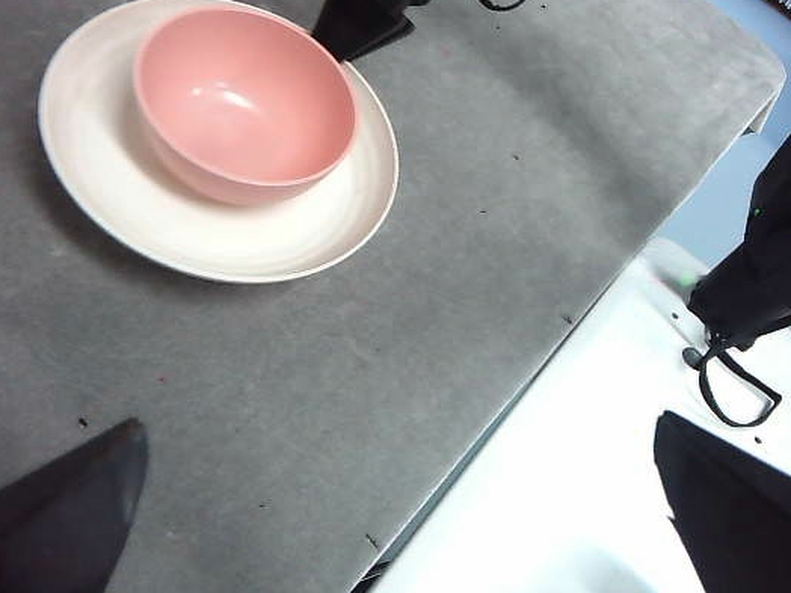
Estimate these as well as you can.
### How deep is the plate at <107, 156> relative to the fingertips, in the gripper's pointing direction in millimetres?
around 312 millimetres

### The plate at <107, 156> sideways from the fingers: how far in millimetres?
182 millimetres left

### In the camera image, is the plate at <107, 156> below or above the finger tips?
above

